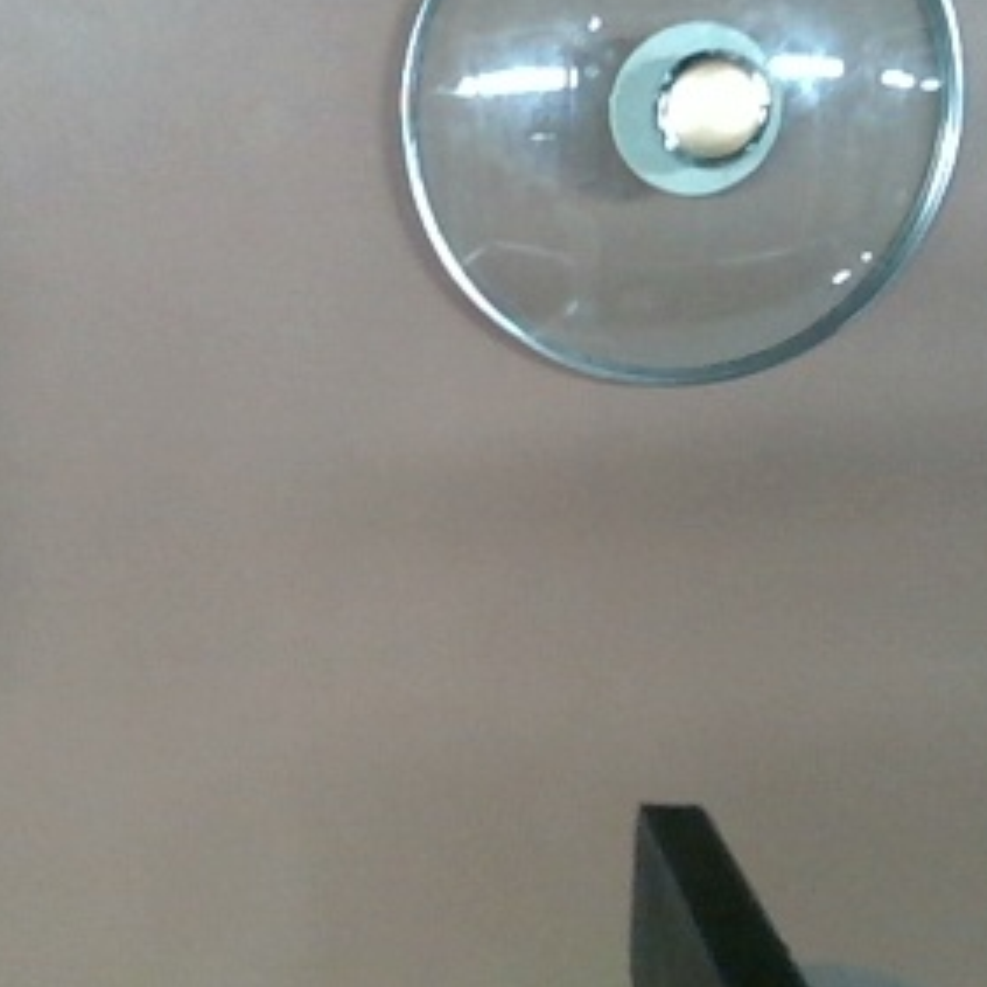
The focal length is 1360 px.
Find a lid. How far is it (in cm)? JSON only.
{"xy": [687, 78], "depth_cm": 53.2}
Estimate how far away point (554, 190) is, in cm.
59.6
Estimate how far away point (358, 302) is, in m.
0.605
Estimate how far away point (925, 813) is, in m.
0.649
